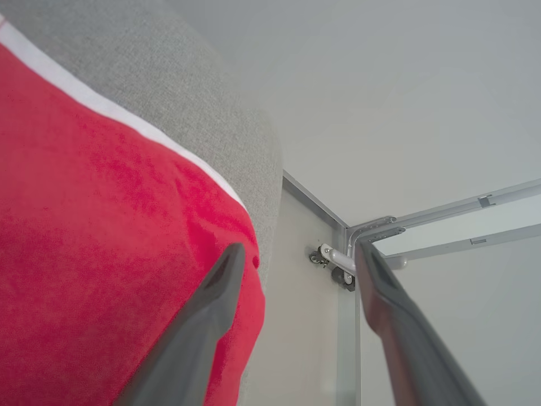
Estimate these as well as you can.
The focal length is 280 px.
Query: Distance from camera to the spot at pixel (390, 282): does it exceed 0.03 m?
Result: Yes
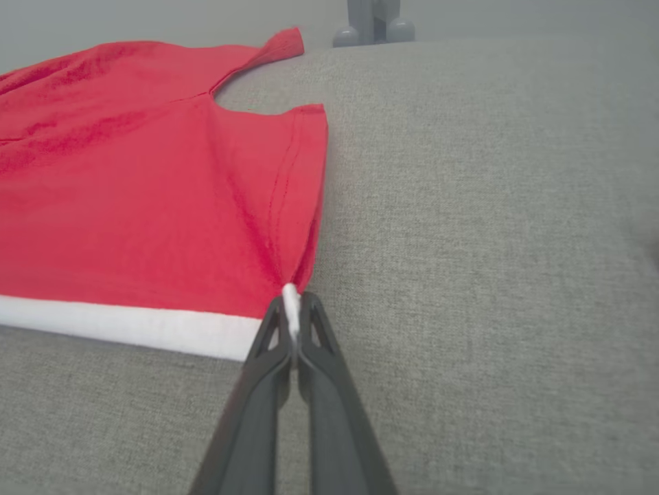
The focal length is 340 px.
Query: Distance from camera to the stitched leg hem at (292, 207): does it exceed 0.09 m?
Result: Yes
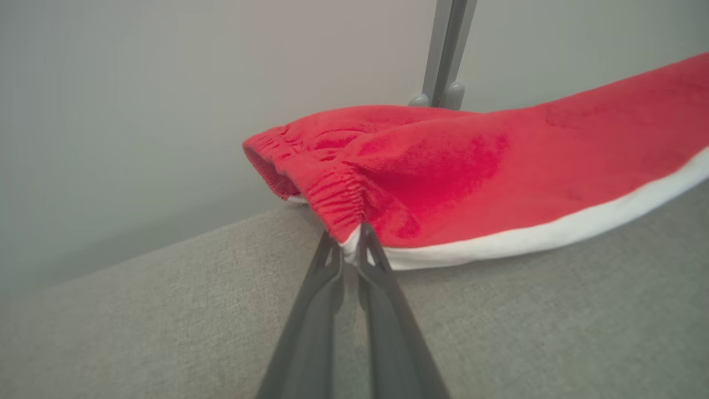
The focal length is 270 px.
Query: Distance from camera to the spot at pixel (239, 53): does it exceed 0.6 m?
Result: No
